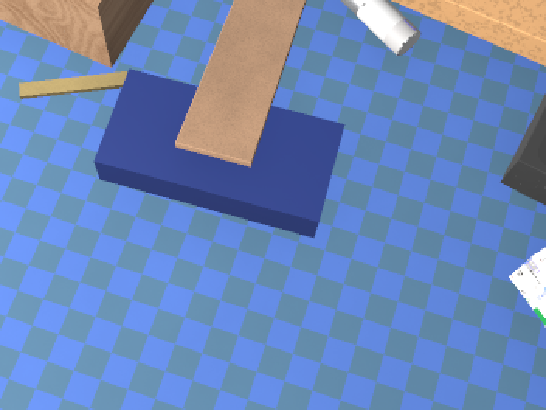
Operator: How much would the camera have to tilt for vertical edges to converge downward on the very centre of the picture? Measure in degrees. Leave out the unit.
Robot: 22
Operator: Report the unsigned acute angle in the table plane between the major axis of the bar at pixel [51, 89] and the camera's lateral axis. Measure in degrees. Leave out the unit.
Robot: 9
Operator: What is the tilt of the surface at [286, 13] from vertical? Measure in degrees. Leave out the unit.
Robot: 76
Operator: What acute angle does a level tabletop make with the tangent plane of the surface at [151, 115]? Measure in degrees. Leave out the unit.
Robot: 0
